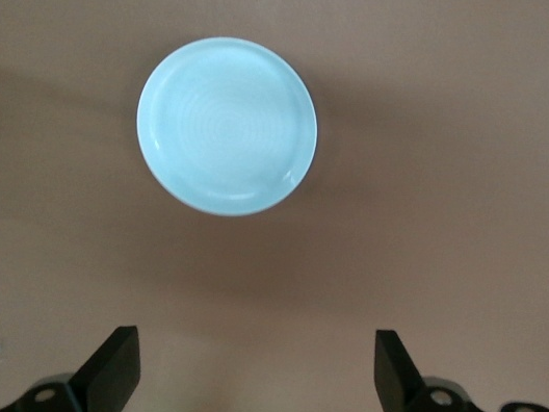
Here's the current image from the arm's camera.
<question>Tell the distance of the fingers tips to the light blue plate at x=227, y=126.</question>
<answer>The light blue plate at x=227, y=126 is 300 mm away.</answer>
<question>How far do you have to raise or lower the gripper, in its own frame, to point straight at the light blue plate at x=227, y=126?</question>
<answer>It's 99 mm up in the gripper's frame.</answer>
